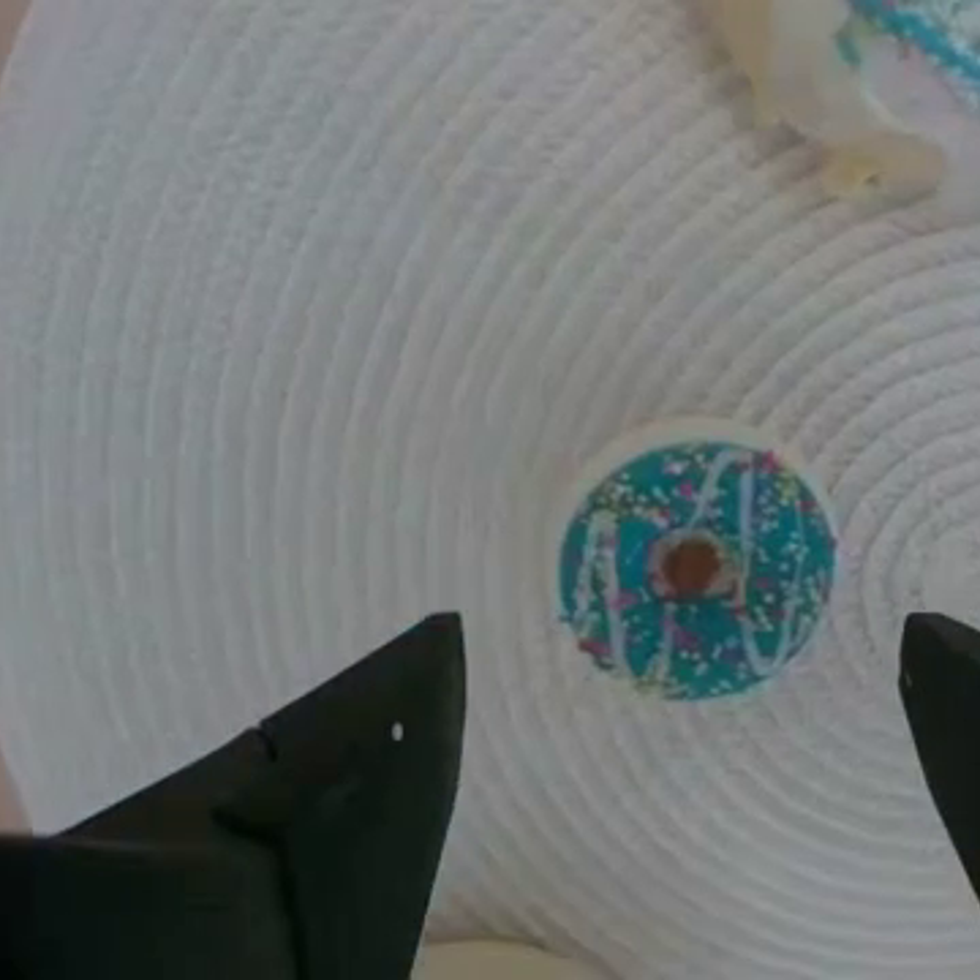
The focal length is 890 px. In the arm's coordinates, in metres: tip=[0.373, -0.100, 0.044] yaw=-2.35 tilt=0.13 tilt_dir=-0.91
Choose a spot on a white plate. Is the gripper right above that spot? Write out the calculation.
White plate: pixel (219, 409)
Where the gripper would land: (658, 539)
Gap right in the image ≈ -0.076 m
Gap up in the image ≈ 0.024 m
Image right, in the arm's axes = (cos(yaw), sin(yaw)) = (cos(-2.35), sin(-2.35)) = (-0.703, -0.711)
Image up, in the arm's axes = (-sin(yaw), cos(yaw)) = (0.711, -0.703)
Move = gap right × image right + gap up × image up = -0.076 × (-0.703, -0.711) + 0.024 × (0.711, -0.703) = (0.070, 0.037) m
New position = tip + move = (0.373, -0.100) + (0.070, 0.037) = (0.443, -0.063) m
Length of the move = √(0.070² + 0.037²) = 0.079 m
Lined up (within 0.02 m)? 0.079 ≥ 0.02, so no
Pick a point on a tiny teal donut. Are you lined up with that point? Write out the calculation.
Tiny teal donut: pixel (692, 570)
Where the gripper would land: (658, 539)
Gap right in the image ≈ 0.006 m
Gap up in the image ≈ -0.006 m
Image right, in the arm's axes = (cos(yaw), sin(yaw)) = (cos(-2.35), sin(-2.35)) = (-0.703, -0.711)
Image up, in the arm's axes = (-sin(yaw), cos(yaw)) = (0.711, -0.703)
Move = gap right × image right + gap up × image up = 0.006 × (-0.703, -0.711) + (-0.006) × (0.711, -0.703) = (-0.008, 0.000) m
New position = tip + move = (0.373, -0.100) + (-0.008, 0.000) = (0.365, -0.100) m
Length of the move = √((-0.008)² + 0.000²) = 0.008 m
Lined up (within 0.02 m)? 0.008 < 0.02, so yes
